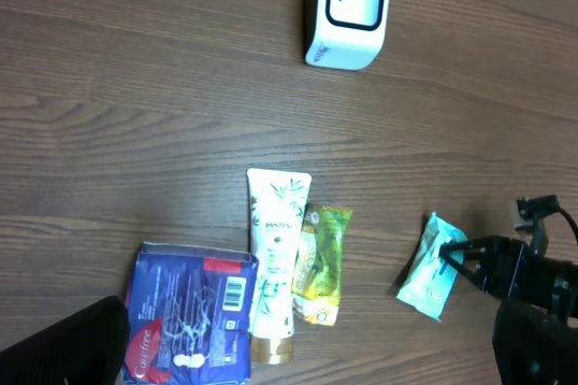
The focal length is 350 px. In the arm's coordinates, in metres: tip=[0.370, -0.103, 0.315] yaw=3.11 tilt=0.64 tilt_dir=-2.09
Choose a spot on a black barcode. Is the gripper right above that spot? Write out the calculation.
Black barcode: pixel (235, 286)
Where the gripper would land: (213, 250)
Offset right in the picture ≈ 0.022 m
Offset up in the picture ≈ -0.035 m
Picture right, in the arm's axes = (cos(yaw), sin(yaw)) = (cos(3.11), sin(3.11)) = (-1.000, 0.032)
Picture up, in the arm's axes = (-sin(yaw), cos(yaw)) = (-0.032, -1.000)
Move = offset right × picture right + offset up × picture up = 0.022 × (-1.000, 0.032) + (-0.035) × (-0.032, -1.000) = (-0.021, 0.036) m
Target = tip + move = (0.370, -0.103) + (-0.021, 0.036) = (0.349, -0.067) m
Distance to move = √((-0.021)² + 0.036²) = 0.042 m
Lined up (within 0.02 m)? 0.042 ≥ 0.02, so no
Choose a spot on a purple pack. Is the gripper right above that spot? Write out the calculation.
Purple pack: pixel (190, 293)
Where the gripper would land: (213, 250)
Offset right in the picture ≈ -0.021 m
Offset up in the picture ≈ -0.040 m
Picture right, in the arm's axes = (cos(yaw), sin(yaw)) = (cos(3.11), sin(3.11)) = (-1.000, 0.032)
Picture up, in the arm's axes = (-sin(yaw), cos(yaw)) = (-0.032, -1.000)
Move = offset right × picture right + offset up × picture up = -0.021 × (-1.000, 0.032) + (-0.040) × (-0.032, -1.000) = (0.022, 0.039) m
Target = tip + move = (0.370, -0.103) + (0.022, 0.039) = (0.392, -0.064) m
Distance to move = √(0.022² + 0.039²) = 0.045 m
Lined up (within 0.02 m)? 0.045 ≥ 0.02, so no
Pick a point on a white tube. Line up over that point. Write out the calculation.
White tube: pixel (278, 187)
Where the gripper would land: (213, 250)
Offset right in the picture ≈ 0.074 m
Offset up in the picture ≈ 0.071 m
Picture right, in the arm's axes = (cos(yaw), sin(yaw)) = (cos(3.11), sin(3.11)) = (-1.000, 0.032)
Picture up, in the arm's axes = (-sin(yaw), cos(yaw)) = (-0.032, -1.000)
Move = offset right × picture right + offset up × picture up = 0.074 × (-1.000, 0.032) + 0.071 × (-0.032, -1.000) = (-0.076, -0.069) m
Target = tip + move = (0.370, -0.103) + (-0.076, -0.069) = (0.294, -0.172) m
Distance to move = √((-0.076)² + (-0.069)²) = 0.103 m
Already lined up (within 0.02 m)? 0.103 ≥ 0.02, so no
